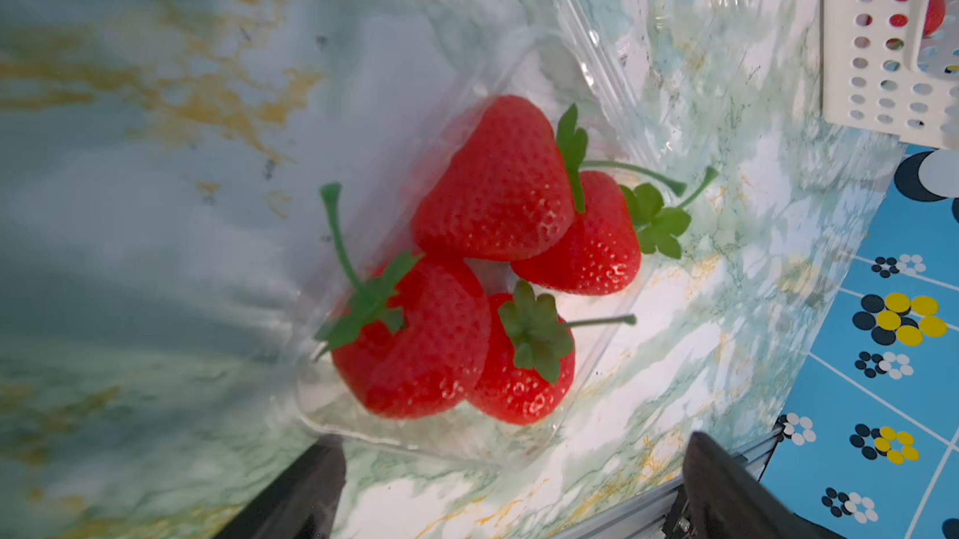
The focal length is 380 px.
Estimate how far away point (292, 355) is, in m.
0.105
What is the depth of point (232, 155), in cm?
8.3
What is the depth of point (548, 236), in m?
0.101
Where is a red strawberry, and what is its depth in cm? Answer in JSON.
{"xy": [497, 211], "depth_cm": 9.6}
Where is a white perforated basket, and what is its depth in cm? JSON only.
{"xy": [895, 71], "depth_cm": 23.2}
